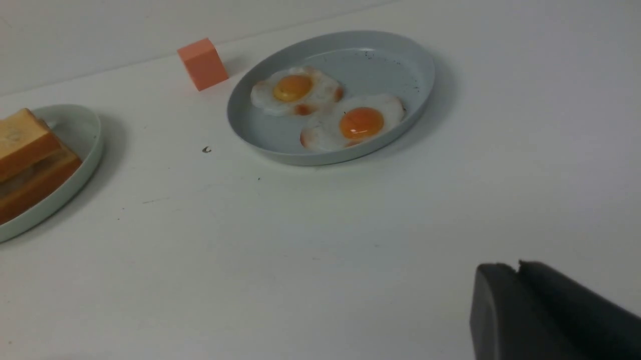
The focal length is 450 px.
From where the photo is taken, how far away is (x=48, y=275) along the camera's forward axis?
1.153ft

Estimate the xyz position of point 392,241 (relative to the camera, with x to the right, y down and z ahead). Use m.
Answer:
(0.049, 0.040, 0.316)

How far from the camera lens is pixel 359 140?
0.391m

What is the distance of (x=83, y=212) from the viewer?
15.65 inches

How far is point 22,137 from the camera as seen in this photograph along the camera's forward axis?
41.1 cm

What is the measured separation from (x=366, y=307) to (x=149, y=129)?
1.026 feet

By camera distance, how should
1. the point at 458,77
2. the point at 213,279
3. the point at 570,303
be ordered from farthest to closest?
the point at 458,77, the point at 213,279, the point at 570,303

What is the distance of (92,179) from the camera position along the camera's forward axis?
1.410 ft

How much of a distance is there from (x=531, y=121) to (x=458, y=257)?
0.498 ft

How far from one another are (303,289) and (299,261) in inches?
0.91

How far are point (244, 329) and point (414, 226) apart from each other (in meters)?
0.135

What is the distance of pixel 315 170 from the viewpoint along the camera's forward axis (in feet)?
1.256

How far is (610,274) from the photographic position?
0.885ft

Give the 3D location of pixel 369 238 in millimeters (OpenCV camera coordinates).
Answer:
(34, 39, 322)

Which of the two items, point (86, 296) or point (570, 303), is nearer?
point (570, 303)

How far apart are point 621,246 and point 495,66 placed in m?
0.223

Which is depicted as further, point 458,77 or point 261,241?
point 458,77

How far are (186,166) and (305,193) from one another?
0.414 ft

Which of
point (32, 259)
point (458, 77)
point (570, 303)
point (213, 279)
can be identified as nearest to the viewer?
point (570, 303)

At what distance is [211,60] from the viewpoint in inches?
19.77

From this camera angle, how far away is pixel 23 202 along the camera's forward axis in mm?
407

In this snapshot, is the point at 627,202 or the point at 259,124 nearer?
the point at 627,202

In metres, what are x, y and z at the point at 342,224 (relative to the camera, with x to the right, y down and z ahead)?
(0.015, 0.030, 0.335)
